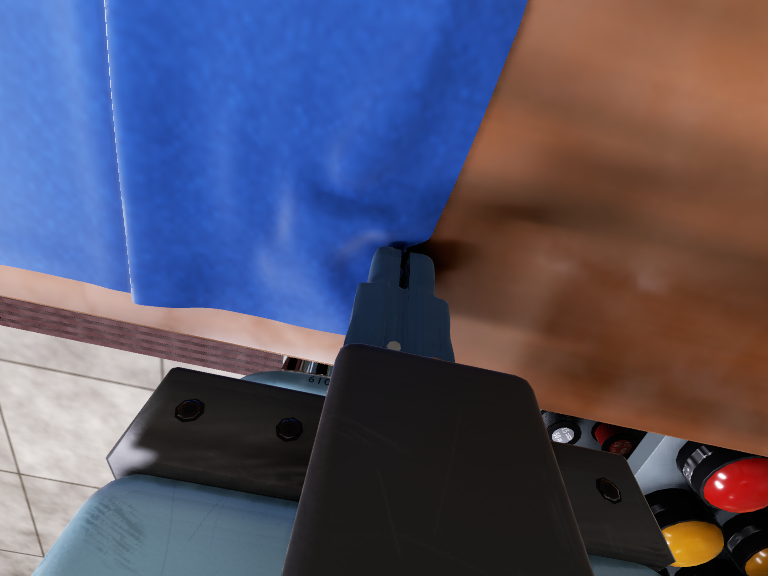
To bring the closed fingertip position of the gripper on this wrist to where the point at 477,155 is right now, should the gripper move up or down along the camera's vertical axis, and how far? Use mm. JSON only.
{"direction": "up", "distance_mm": 46}

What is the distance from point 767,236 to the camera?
0.148m

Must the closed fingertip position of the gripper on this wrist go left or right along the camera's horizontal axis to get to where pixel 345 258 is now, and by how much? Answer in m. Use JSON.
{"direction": "left", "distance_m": 0.022}

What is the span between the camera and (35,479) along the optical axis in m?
1.502

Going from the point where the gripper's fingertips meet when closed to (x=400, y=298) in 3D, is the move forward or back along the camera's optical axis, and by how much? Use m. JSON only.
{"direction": "back", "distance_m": 0.035}

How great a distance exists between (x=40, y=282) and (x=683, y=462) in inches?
32.31

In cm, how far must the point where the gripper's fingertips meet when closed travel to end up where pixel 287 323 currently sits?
5.7

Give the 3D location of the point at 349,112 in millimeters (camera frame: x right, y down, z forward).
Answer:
(-12, -64, 132)

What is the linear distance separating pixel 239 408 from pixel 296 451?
0.014 metres

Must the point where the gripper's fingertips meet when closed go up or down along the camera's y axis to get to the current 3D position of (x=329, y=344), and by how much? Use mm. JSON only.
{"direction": "down", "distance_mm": 32}

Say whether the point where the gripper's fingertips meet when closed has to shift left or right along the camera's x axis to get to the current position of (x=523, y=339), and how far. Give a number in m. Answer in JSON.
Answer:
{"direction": "right", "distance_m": 0.060}

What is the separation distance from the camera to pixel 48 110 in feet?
0.451

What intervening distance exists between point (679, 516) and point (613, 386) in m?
0.644

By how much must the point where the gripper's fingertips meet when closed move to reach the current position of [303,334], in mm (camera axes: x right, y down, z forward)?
(-45, 27, 19)

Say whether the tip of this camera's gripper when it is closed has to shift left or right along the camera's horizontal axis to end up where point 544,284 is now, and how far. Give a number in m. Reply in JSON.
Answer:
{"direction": "right", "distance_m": 0.064}

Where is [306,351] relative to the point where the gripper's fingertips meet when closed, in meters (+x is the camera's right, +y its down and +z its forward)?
(-0.045, 0.036, 0.023)

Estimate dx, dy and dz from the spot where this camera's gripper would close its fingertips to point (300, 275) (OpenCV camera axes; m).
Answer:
(-0.042, -0.001, -0.003)

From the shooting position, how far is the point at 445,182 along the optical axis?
14.2 centimetres

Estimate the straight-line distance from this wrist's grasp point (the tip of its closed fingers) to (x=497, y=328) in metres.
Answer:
0.054

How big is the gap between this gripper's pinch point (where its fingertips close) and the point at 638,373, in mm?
129
